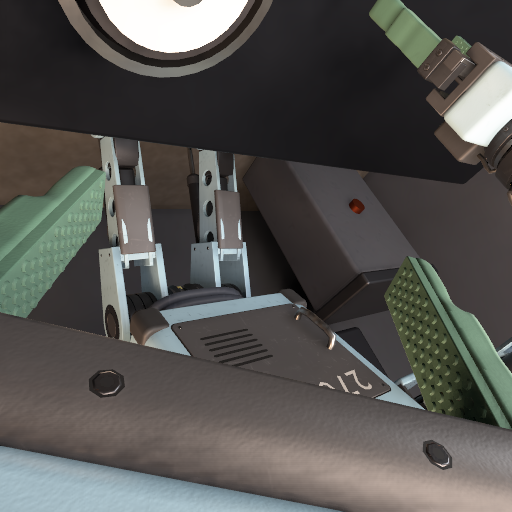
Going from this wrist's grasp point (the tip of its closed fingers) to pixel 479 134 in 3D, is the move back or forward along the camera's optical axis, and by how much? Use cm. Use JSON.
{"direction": "forward", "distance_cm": 13.2}

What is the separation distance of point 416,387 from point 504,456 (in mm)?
2059

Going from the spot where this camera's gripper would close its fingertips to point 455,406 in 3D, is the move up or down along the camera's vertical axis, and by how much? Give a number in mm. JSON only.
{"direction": "down", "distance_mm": 46}

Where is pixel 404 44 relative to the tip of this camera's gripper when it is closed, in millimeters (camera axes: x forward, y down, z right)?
(148, -147, 108)

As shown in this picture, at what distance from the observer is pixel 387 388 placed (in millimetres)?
627

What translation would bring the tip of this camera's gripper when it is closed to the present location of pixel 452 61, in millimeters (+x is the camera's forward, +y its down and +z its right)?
(123, -123, 131)

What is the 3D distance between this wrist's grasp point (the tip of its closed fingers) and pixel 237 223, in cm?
74.9

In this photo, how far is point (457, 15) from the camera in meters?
0.435

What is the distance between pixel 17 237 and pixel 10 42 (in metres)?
0.252

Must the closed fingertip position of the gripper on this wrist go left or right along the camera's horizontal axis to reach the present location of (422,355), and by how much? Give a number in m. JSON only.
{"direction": "right", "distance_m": 0.051}

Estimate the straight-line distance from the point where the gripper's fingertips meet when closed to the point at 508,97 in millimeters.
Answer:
218

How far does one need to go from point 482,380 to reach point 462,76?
255mm

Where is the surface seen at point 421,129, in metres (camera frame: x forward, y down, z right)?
(0.593, -0.181, 0.237)

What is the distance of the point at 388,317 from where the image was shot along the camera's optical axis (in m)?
2.144

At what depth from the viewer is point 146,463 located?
1.95 inches

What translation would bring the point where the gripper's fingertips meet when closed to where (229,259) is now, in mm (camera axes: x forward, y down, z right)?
(767, 14, -59)

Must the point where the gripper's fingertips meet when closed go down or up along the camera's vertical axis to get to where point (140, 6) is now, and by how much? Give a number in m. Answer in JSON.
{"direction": "up", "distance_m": 0.136}

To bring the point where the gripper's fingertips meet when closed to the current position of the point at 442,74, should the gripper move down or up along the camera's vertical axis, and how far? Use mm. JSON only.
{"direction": "up", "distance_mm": 117}

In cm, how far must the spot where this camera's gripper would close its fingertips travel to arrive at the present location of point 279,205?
152.6

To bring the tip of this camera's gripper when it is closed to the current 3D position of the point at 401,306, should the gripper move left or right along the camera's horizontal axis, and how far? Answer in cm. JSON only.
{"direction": "right", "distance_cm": 5.2}
